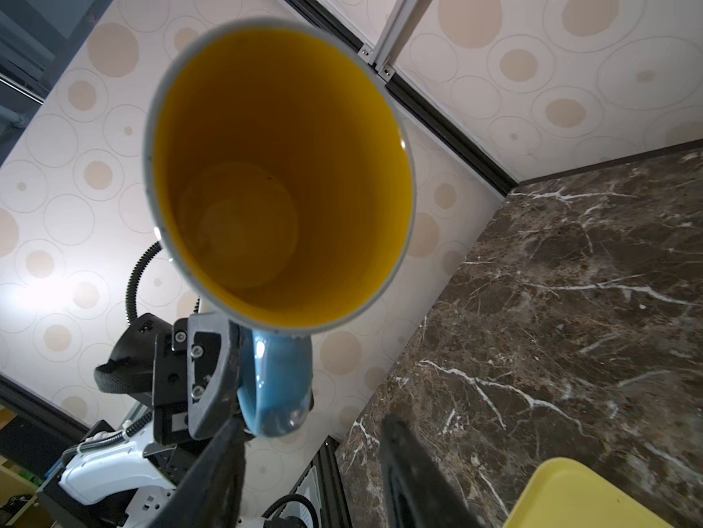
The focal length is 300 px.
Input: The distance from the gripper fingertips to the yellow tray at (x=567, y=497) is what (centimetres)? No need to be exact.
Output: 35 centimetres
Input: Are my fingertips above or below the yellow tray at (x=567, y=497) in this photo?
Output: above
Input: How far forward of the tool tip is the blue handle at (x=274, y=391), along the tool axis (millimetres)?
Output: 7 millimetres
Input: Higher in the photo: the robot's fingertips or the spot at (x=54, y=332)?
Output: the spot at (x=54, y=332)
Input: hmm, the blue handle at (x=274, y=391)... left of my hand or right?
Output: left
